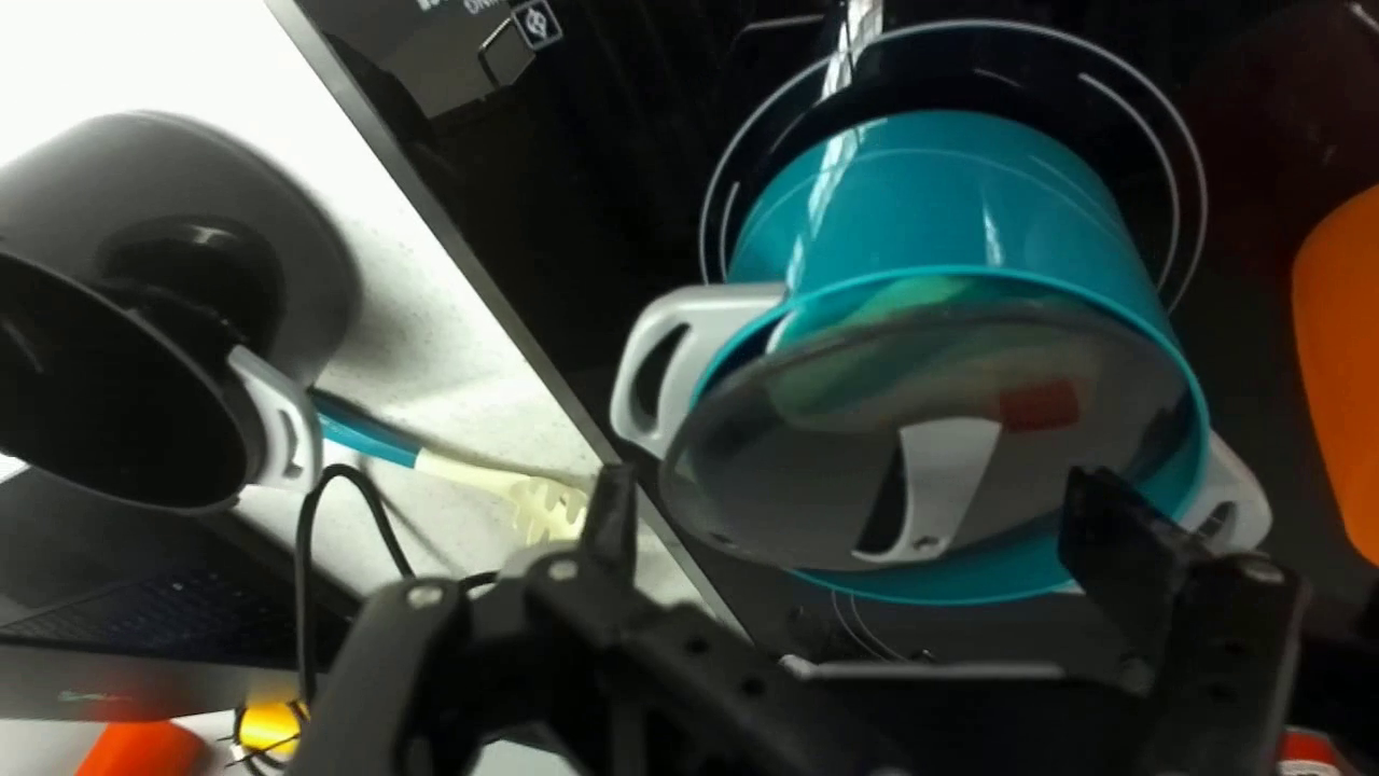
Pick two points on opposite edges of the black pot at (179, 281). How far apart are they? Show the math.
True size ≈ 12.8 cm
Opposite edges: (179, 119), (179, 509)
Apparent size = 509 - 119 = 390 px
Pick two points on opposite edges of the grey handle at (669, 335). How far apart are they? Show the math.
True size ≈ 1.9 cm
Opposite edges: (641, 314), (709, 366)
Apparent size = sqrt((709 - 641)^2 + (366 - 314)^2) = 86 px
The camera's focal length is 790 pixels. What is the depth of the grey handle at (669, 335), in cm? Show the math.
Depth = focal length * true size / apparent size = 790 * 1.9 / 86 = 17.5 cm
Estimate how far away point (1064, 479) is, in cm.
17.1
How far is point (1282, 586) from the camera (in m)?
0.109
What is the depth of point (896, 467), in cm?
16.2
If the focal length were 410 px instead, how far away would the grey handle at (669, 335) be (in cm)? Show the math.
Depth = focal length * true size / apparent size = 410 * 1.9 / 86 = 9.1 cm
